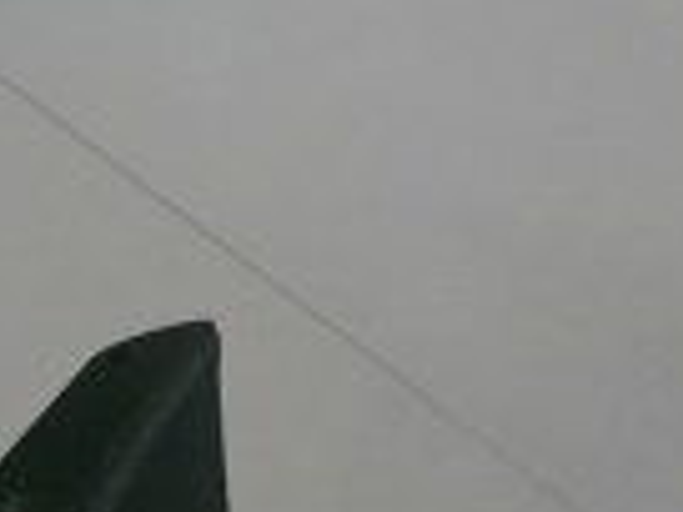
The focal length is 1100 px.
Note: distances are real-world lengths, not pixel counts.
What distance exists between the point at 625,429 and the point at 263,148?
0.112 m

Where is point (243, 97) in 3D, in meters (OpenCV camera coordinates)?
(-0.023, -0.038, 0.276)

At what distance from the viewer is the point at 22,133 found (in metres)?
0.277

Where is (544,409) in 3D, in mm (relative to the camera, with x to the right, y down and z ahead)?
(39, 29, 203)

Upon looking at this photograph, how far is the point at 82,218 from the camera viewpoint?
25.3 centimetres

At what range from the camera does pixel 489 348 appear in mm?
214

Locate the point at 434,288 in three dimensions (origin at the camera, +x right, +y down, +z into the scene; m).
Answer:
(0.020, 0.007, 0.226)

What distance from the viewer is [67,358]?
0.226 m

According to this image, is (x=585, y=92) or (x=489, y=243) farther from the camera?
(x=585, y=92)

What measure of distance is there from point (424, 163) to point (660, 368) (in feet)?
0.252

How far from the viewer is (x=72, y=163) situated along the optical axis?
0.875 feet

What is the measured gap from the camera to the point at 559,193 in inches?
9.50

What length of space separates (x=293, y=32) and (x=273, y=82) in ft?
0.067

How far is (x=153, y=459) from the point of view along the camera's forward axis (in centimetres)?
8.3

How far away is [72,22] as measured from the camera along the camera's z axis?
1.004ft

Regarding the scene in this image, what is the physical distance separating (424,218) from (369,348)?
1.48 inches

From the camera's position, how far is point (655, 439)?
195 millimetres

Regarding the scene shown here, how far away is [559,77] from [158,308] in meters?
0.113
